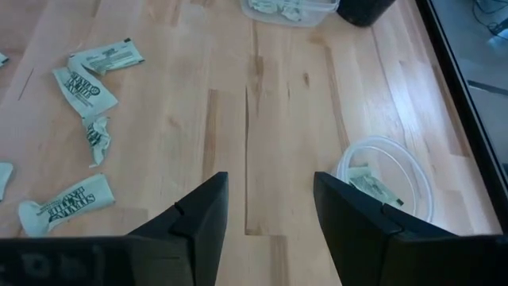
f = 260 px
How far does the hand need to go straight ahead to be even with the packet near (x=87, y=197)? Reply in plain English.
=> 8.4 centimetres more.
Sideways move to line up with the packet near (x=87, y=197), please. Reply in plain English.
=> Around 14.6 centimetres to the left.
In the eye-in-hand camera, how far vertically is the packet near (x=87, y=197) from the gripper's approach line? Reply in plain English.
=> It's 6.1 centimetres down.
